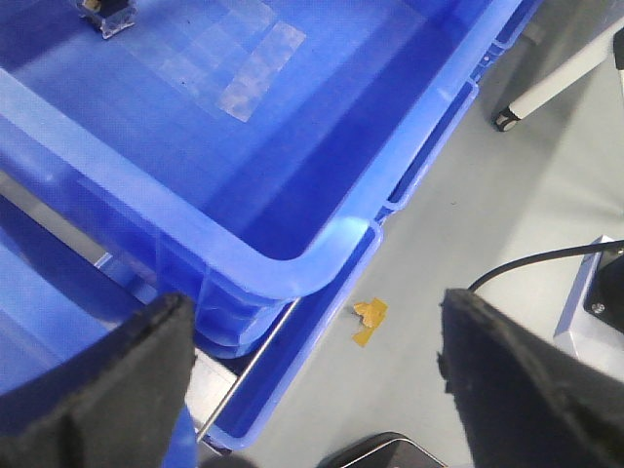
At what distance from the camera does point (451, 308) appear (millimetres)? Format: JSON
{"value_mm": 111}
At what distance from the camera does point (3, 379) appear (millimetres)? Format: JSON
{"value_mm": 296}
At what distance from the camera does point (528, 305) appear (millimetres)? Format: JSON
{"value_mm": 1423}
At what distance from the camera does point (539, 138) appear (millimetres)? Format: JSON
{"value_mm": 1810}
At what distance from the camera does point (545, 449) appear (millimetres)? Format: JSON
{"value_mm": 76}
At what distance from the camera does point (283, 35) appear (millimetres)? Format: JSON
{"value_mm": 489}
